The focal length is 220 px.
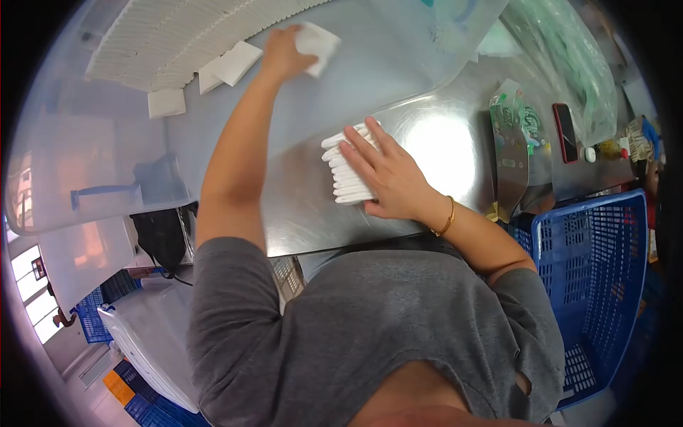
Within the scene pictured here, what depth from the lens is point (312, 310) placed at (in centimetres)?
20.0

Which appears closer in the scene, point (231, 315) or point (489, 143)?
point (231, 315)

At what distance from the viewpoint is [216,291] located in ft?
0.55

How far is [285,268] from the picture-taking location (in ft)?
3.16

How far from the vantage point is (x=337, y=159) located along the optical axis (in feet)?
1.07

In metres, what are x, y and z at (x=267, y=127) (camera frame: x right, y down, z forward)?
(-0.101, -0.129, 0.276)

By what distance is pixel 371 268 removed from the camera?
9.67 inches

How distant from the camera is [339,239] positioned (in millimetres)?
435

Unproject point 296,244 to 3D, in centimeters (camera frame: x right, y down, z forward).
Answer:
(-8.9, 5.3, 44.8)

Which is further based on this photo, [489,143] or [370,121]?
[489,143]

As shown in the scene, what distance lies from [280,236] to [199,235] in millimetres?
238

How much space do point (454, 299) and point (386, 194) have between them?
0.552 feet

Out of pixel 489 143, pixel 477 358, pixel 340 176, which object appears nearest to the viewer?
pixel 477 358

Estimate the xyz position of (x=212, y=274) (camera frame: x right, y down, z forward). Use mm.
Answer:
(-119, 52, 176)

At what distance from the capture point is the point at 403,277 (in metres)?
0.24

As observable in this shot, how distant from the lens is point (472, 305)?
0.19 meters

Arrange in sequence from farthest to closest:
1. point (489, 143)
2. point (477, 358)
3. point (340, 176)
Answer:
point (489, 143) → point (340, 176) → point (477, 358)

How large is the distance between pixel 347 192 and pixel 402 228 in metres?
0.15

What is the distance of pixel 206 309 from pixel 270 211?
1.026 ft

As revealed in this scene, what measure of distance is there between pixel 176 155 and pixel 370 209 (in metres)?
0.51

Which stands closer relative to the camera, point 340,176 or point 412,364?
point 412,364

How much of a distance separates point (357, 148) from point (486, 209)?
30.9 cm

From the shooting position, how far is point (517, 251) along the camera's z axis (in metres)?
0.24
